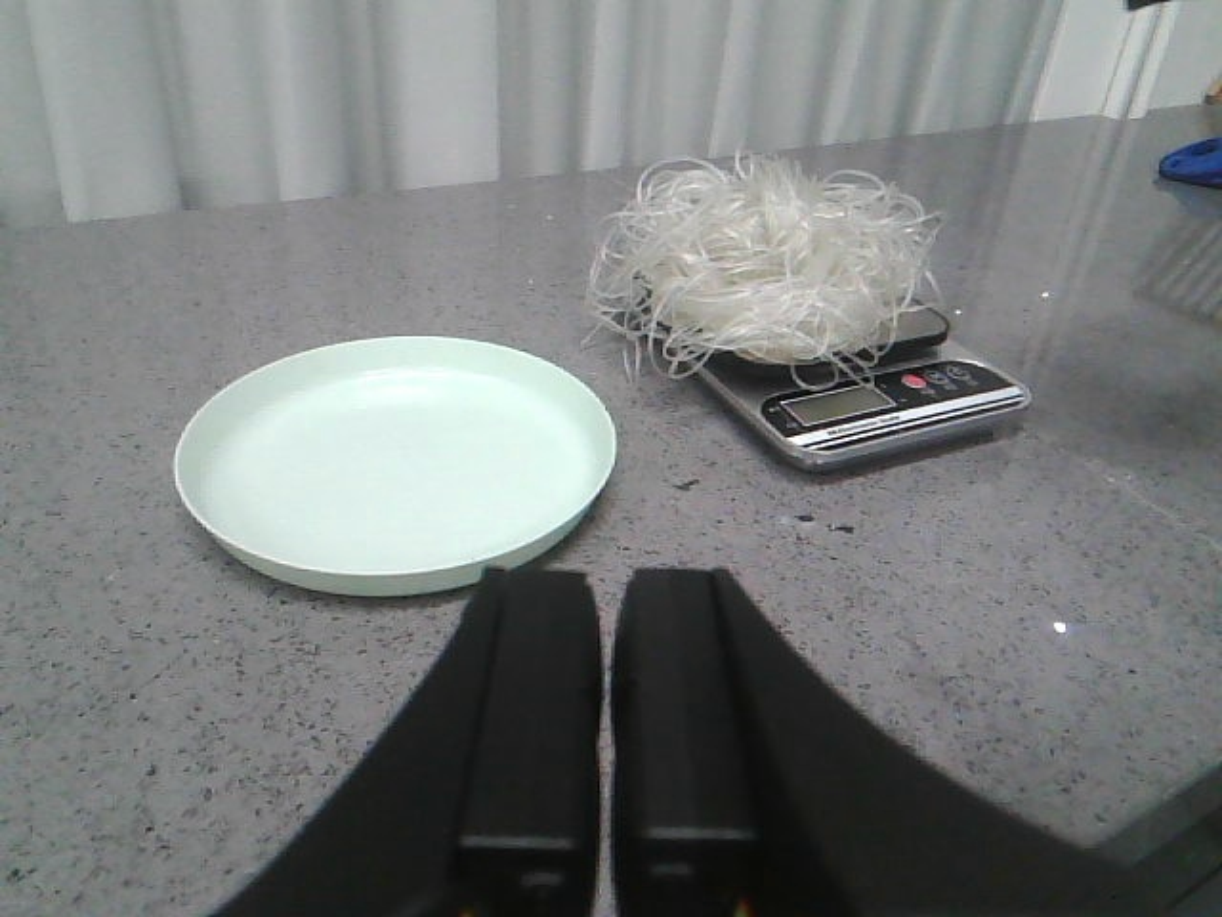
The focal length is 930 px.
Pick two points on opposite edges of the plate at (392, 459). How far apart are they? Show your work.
True size ~ 17.8 cm
Edges: (172, 467), (613, 467)
Apparent size = 613 - 172 = 441 px
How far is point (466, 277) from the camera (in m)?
0.608
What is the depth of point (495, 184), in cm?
77.6
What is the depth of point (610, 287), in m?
0.605
